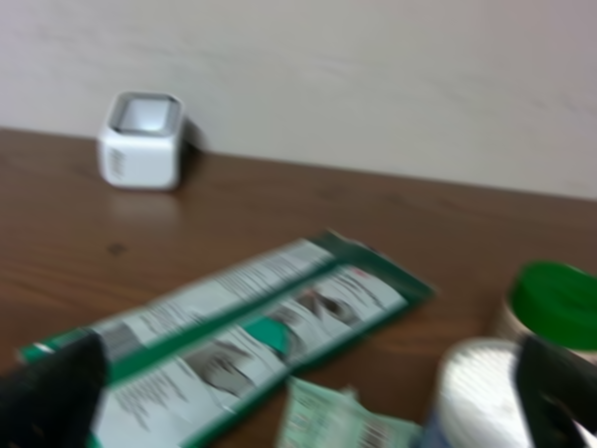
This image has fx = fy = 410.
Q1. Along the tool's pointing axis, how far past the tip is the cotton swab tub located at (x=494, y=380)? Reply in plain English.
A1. Along the gripper's pointing direction, the cotton swab tub located at (x=494, y=380) lies ahead of the fingertips by 8.3 centimeters.

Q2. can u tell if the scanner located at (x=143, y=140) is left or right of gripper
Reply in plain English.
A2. To bring the tool in line with the scanner located at (x=143, y=140), nudge it left.

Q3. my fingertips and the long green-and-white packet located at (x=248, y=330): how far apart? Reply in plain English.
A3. The gap from the gripper tips to the long green-and-white packet located at (x=248, y=330) is around 20.7 centimeters.

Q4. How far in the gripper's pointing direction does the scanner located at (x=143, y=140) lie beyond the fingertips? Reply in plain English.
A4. To be level with the scanner located at (x=143, y=140), the gripper must still advance 39.8 centimeters.

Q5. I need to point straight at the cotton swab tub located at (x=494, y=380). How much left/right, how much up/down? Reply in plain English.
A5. Pointing the fingers straight at the cotton swab tub located at (x=494, y=380) calls for a shift of 9.7 centimeters right and 8.9 centimeters down.

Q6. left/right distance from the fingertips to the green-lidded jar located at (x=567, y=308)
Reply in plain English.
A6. Lining my fingers up with the green-lidded jar located at (x=567, y=308) takes a sideways move of 16.7 centimeters right.

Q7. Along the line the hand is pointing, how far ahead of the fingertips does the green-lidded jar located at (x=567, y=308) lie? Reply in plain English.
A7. The remaining forward travel before the fingers are even with the green-lidded jar located at (x=567, y=308) is 14.0 centimeters.

